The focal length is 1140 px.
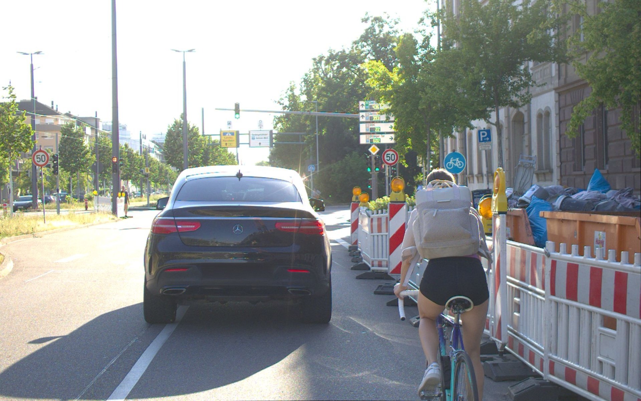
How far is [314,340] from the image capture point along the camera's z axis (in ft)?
37.3

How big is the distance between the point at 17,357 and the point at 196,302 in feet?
8.25

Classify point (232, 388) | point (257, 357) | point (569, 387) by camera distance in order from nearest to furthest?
1. point (569, 387)
2. point (232, 388)
3. point (257, 357)

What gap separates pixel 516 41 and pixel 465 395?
22515mm

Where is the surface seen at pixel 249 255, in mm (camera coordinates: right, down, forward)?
(-677, 578, 11251)

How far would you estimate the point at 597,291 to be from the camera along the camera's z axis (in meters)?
7.37

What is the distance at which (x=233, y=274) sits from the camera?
11171 millimetres

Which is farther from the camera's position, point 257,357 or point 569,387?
point 257,357

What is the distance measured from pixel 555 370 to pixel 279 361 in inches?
106

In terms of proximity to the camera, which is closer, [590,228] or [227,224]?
[590,228]

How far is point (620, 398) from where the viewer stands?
274 inches

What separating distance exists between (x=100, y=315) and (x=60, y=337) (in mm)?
1725

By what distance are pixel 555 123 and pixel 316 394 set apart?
32252 millimetres

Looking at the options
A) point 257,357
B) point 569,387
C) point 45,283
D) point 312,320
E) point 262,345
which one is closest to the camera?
point 569,387

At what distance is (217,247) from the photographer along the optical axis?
443 inches

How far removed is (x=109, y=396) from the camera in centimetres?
826

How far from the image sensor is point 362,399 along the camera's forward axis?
8208 millimetres

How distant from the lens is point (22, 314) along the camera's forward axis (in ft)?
43.1

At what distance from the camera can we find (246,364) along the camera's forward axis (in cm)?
982

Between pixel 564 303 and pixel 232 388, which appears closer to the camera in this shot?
pixel 564 303

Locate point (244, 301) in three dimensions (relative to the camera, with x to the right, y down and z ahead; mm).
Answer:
(-753, 1058, 11595)

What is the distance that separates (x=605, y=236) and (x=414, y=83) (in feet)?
97.4

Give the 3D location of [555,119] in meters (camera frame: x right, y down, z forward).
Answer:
(8.15, -2.63, 39.31)
